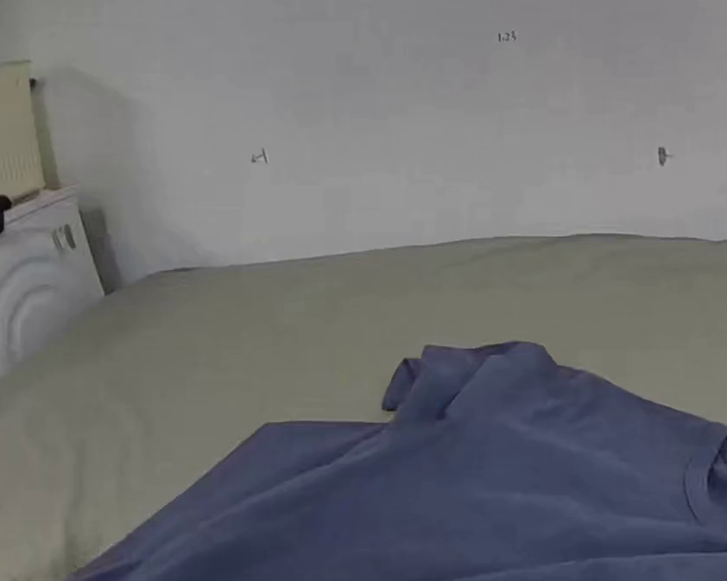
- Estimate the camera's range to point <80, 561>. Give it in cm.
= 35.5
- how far is it point <251, 269> to point <377, 366>
Give it in cm.
= 72.2
- Based on this photo, what's the distance between point <694, 501> and point <80, 561>? Give it in cm.
= 51.0
- Say the depth of point <591, 112>. Give it in cm.
= 100.0
- So how far is point <176, 132> from point <591, 112>? Give it in cm.
= 109.4
- Need the closer of point <694, 501> and point <251, 269> to the camera.
= point <694, 501>
- How far does point <176, 132> lie from the point of view of this shot? Give it in cm.
= 136.0
- Point <670, 260> — depth? Give it in cm.
= 76.9
